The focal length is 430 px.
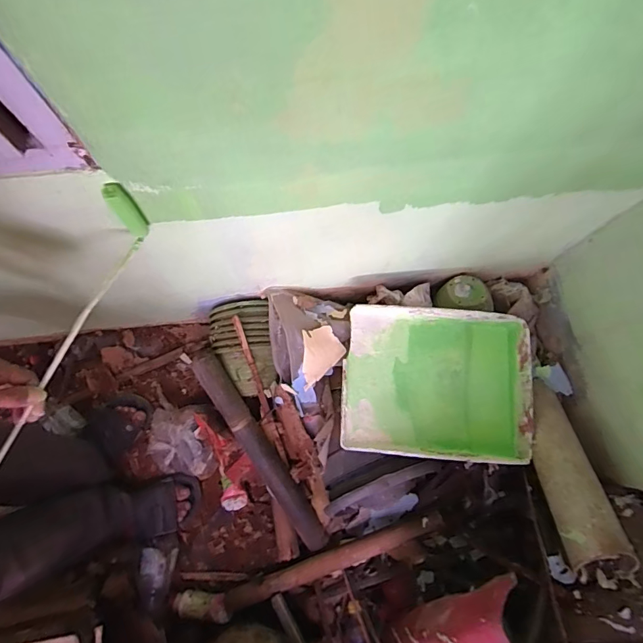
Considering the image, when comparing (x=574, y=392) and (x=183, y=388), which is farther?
(x=183, y=388)

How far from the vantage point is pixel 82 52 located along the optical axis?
1.042ft

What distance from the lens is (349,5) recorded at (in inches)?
11.99

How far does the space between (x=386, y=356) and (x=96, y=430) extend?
2.226 feet

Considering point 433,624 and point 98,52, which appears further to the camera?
point 433,624

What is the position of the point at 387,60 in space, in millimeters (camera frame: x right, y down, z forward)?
(55, -216, 354)

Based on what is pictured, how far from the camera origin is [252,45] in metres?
0.329

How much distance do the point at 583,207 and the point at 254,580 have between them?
0.975m

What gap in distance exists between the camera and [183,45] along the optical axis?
1.059 feet

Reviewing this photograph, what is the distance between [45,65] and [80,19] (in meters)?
0.055

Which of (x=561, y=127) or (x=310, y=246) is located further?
(x=310, y=246)

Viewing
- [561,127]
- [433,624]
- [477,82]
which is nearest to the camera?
[477,82]

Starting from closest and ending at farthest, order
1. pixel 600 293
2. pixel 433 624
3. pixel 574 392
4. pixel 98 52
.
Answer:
pixel 98 52 → pixel 433 624 → pixel 600 293 → pixel 574 392

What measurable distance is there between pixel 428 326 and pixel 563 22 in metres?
0.620

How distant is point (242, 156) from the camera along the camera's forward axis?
45.5 centimetres

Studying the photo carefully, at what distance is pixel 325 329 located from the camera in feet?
2.935

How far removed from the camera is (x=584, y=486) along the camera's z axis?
70.0cm

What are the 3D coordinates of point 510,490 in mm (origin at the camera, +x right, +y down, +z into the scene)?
(393, 351, 890)

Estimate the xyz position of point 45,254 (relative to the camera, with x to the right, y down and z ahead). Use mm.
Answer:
(-403, -97, 625)

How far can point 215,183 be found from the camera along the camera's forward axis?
19.61 inches

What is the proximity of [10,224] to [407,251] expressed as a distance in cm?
61.2

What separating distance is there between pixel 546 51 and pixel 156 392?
0.969 m

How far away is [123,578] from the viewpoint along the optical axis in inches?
37.11
